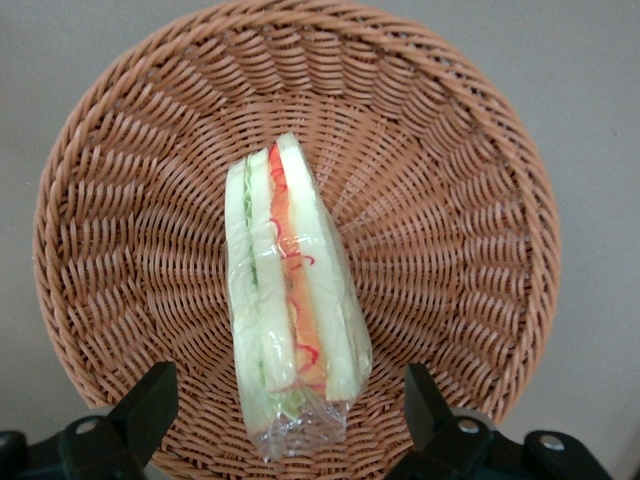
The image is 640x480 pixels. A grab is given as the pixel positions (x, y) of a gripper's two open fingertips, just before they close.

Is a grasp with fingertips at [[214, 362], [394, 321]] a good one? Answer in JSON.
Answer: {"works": true}

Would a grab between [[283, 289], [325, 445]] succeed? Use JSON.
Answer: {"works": false, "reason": "slips"}

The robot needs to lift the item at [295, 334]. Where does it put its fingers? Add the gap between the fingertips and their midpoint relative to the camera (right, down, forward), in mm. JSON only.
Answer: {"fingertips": [[209, 323], [372, 288]], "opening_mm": 79, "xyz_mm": [-16, 28, 180]}

